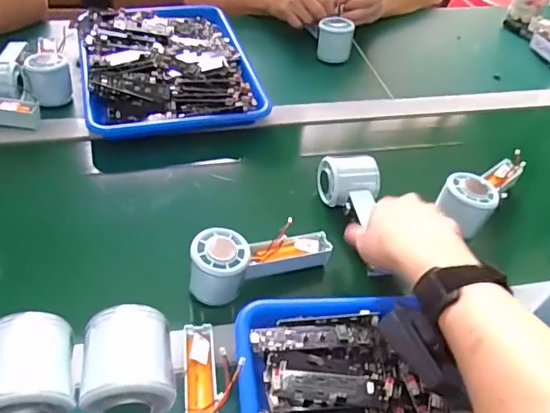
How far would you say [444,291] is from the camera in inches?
14.20

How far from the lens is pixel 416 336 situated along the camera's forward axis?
0.396 metres

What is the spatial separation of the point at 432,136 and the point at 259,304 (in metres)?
0.500

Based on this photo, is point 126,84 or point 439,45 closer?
point 126,84

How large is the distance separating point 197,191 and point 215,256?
0.563ft

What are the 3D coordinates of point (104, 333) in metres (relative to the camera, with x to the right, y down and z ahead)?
(-0.112, 0.083, 0.323)

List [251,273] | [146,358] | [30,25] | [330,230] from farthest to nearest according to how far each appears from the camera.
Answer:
[30,25] → [330,230] → [251,273] → [146,358]

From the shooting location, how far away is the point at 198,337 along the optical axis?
0.445 meters

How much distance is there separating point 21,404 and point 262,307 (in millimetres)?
228

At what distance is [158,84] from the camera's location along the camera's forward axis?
689 mm

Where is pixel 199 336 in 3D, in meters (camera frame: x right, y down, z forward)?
(-0.068, 0.115, 0.446)

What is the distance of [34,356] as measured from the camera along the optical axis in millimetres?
310

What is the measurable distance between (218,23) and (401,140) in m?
0.370

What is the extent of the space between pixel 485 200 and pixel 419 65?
400 millimetres

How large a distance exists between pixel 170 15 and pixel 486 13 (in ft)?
2.080

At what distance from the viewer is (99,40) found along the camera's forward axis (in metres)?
0.729

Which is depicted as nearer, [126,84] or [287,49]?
[126,84]

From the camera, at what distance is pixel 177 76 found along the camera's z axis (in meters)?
0.706

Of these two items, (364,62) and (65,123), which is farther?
(364,62)

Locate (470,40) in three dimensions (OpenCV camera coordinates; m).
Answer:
(0.364, -0.311, 0.968)

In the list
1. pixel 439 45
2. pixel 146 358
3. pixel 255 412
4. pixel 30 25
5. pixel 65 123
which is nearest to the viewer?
pixel 146 358

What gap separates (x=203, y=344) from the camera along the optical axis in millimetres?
442

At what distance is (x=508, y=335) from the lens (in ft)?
1.018
